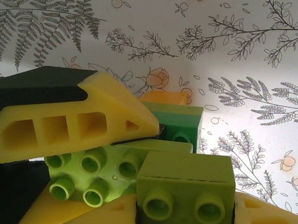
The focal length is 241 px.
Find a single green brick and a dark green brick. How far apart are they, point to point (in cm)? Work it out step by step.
Single green brick: at (185, 195), depth ≈ 7.7 cm
Dark green brick: at (180, 126), depth ≈ 11.9 cm
Offset across the image ≈ 2.0 cm
Depth offset = 11.9 - 7.7 = 4.2 cm
Total distance = √(offset across the image² + depth offset²) = √(2.0² + 4.2²) = 4.7 cm
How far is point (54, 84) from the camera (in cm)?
8.5
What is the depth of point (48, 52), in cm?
20.5
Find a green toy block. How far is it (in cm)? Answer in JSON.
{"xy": [96, 173], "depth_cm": 9.9}
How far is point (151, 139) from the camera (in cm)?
10.4
